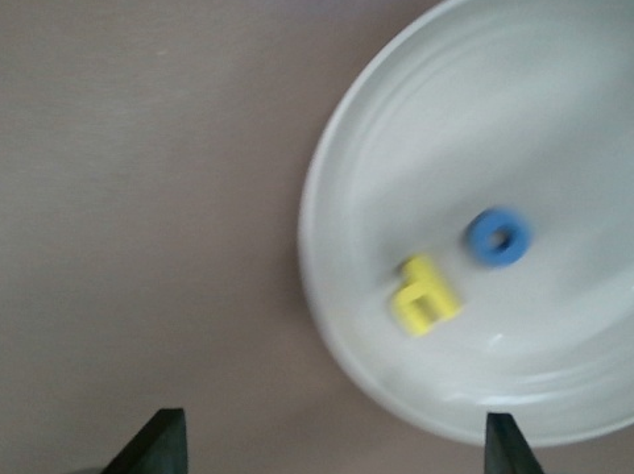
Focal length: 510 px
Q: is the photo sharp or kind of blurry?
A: it's kind of blurry, with soft edges on everything.
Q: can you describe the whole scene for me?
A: a round whitish plate sits on a plain brownish-grey surface and runs off the right side of the frame. on it are a blue ring-shaped piece and a yellow piece with an opening in it. two dark gripper tips poke in along the bottom edge.
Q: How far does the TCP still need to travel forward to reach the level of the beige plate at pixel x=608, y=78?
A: Around 4.6 centimeters to go.
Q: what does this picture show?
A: it shows a pale plate with a small blue ring and a small yellow plastic-looking piece on it, seen from above.
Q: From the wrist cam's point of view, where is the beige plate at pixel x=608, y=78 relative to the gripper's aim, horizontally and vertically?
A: 10.2 centimeters to the right and 11.7 centimeters up should do it.
